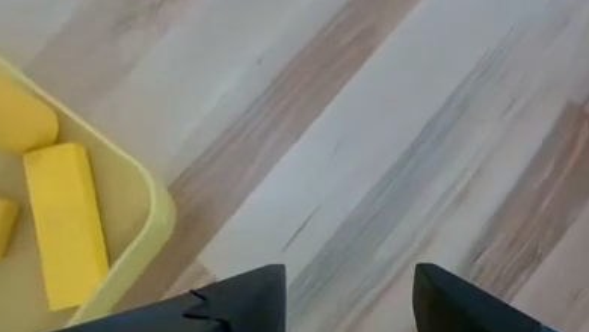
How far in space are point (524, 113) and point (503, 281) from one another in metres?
0.09

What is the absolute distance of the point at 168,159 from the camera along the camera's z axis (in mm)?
248

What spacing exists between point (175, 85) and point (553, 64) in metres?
0.19

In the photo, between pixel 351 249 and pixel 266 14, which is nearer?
pixel 351 249

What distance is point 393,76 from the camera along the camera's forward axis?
25.2cm

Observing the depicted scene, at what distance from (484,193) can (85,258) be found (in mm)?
194

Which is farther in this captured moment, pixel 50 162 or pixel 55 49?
pixel 55 49

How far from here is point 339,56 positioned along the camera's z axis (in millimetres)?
255

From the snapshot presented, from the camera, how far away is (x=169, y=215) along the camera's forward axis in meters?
0.22

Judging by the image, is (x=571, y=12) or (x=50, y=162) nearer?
(x=50, y=162)

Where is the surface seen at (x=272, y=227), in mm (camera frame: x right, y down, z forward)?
(-11, 30, 241)

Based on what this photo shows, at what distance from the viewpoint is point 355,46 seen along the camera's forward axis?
255mm

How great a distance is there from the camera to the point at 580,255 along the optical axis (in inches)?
9.28

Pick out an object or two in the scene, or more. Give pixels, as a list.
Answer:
- yellow bin (144,213)

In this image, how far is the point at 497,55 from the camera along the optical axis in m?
0.25

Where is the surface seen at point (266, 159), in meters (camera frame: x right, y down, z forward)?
(-0.014, -0.003, 0.247)

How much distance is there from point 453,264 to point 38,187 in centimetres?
20.1

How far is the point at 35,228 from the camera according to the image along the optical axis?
241 mm
